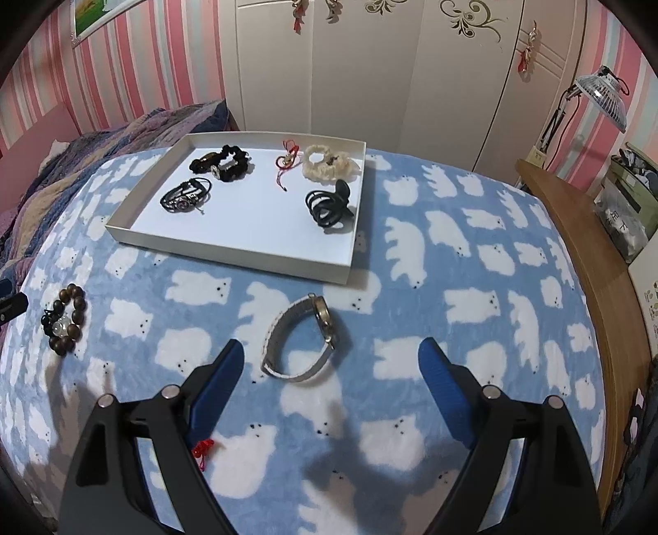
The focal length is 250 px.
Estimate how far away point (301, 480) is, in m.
0.16
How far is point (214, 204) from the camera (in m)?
0.33
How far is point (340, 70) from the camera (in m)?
0.82
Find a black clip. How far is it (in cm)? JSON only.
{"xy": [329, 205], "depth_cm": 28.7}
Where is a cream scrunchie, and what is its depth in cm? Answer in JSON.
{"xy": [329, 164], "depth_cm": 36.8}
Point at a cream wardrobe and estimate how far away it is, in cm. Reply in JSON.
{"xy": [370, 74], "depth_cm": 82.2}
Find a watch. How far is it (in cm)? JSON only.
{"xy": [302, 343], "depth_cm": 23.2}
